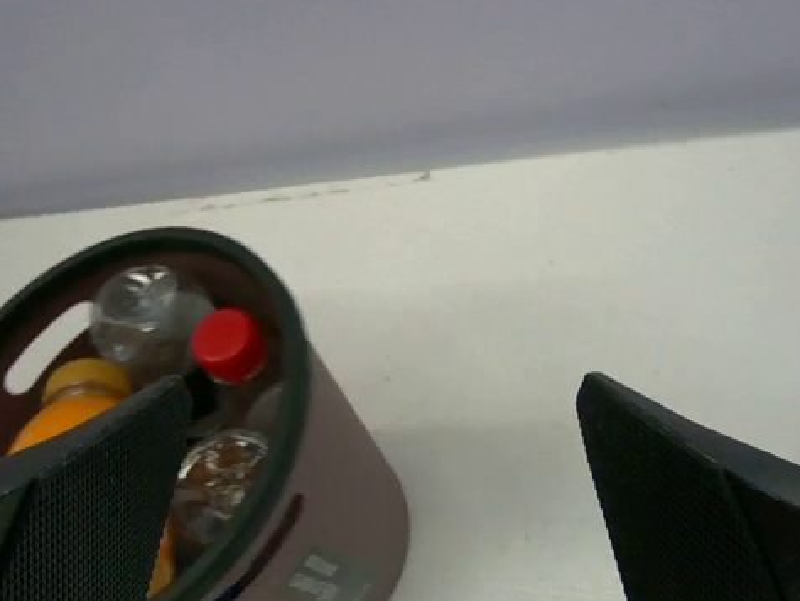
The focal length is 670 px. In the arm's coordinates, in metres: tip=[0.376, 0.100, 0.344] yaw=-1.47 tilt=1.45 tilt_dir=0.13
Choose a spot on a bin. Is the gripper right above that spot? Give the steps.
Bin: pixel (343, 507)
Where the gripper would land: (539, 600)
Gap right in the image ≈ -0.075 m
Gap up in the image ≈ 0.024 m
Image right, in the arm's axes = (cos(yaw), sin(yaw)) = (cos(-1.47), sin(-1.47)) = (0.101, -0.995)
Image up, in the arm's axes = (-sin(yaw), cos(yaw)) = (0.995, 0.101)
Move = gap right × image right + gap up × image up = -0.075 × (0.101, -0.995) + 0.024 × (0.995, 0.101) = (0.016, 0.077) m
New position = tip + move = (0.376, 0.100) + (0.016, 0.077) = (0.392, 0.177) m
Length of the move = √(0.016² + 0.077²) = 0.079 m
Lined up (within 0.02 m)? 0.079 ≥ 0.02, so no
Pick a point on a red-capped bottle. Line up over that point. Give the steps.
Red-capped bottle: pixel (232, 341)
Where the gripper would land: (539, 600)
Gap right in the image ≈ -0.104 m
Gap up in the image ≈ 0.081 m
Image right, in the arm's axes = (cos(yaw), sin(yaw)) = (cos(-1.47), sin(-1.47)) = (0.101, -0.995)
Image up, in the arm's axes = (-sin(yaw), cos(yaw)) = (0.995, 0.101)
Move = gap right × image right + gap up × image up = -0.104 × (0.101, -0.995) + 0.081 × (0.995, 0.101) = (0.070, 0.112) m
New position = tip + move = (0.376, 0.100) + (0.070, 0.112) = (0.446, 0.212) m
Length of the move = √(0.070² + 0.112²) = 0.132 m
Already lined up (within 0.02 m)? 0.132 ≥ 0.02, so no
